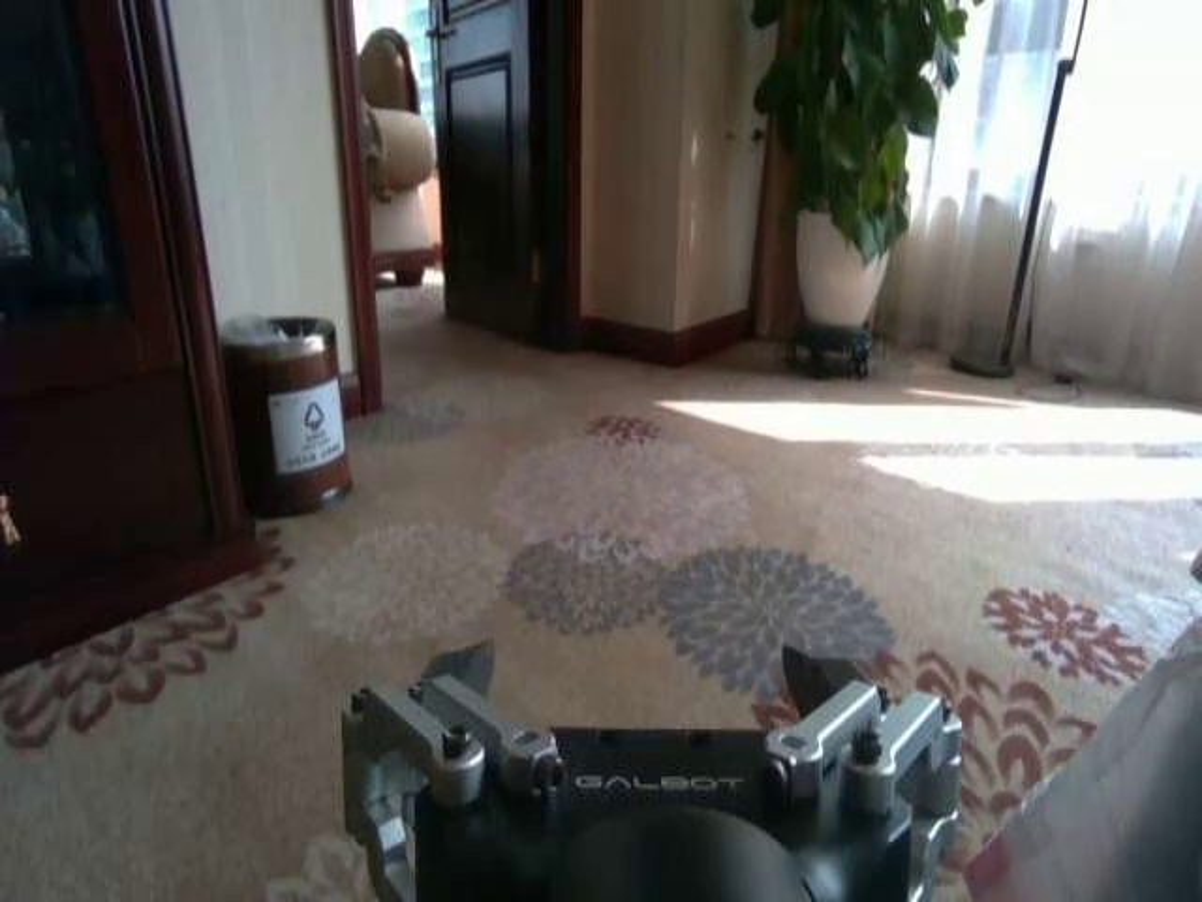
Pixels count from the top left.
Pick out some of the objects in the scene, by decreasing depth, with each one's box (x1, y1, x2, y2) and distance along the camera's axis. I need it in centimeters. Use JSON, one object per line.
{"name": "upholstered armchair", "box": [359, 28, 438, 286], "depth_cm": 316.7}
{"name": "white sheer curtain", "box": [877, 0, 1069, 359], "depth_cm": 242.7}
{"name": "dark wooden door", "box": [432, 0, 541, 340], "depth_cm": 236.2}
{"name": "black floor lamp", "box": [950, 0, 1089, 378], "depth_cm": 217.0}
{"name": "black plant stand", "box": [787, 323, 873, 380], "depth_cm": 210.6}
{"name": "white sheer curtain", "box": [1031, 0, 1202, 400], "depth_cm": 208.5}
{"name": "green potted plant", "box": [751, 0, 967, 327], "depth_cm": 177.0}
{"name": "white plastic bag", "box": [222, 314, 287, 346], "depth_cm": 119.0}
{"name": "brown trash can", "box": [223, 318, 353, 517], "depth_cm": 113.5}
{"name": "dark wood cabinet", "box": [0, 0, 254, 669], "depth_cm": 89.0}
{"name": "dark wooden door", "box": [0, 0, 182, 400], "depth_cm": 83.7}

